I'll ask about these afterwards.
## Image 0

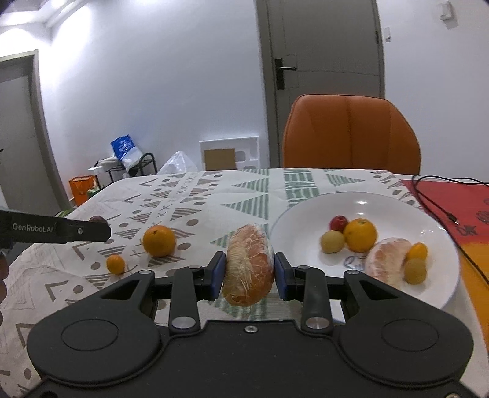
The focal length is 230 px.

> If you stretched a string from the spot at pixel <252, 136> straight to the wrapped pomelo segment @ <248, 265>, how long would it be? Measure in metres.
1.599 m
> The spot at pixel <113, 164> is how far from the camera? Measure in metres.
1.747 m
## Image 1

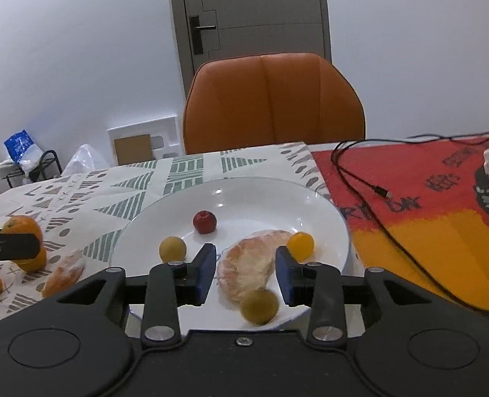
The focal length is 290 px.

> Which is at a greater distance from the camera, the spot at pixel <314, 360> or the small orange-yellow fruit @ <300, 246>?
the small orange-yellow fruit @ <300, 246>
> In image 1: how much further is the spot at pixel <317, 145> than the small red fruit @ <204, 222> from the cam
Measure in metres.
0.213 m
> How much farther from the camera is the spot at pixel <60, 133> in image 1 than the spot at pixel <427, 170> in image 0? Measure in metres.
0.683 m
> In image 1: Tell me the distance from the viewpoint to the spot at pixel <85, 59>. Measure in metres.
1.387 m
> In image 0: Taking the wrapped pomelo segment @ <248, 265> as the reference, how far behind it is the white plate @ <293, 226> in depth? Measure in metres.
0.131 m
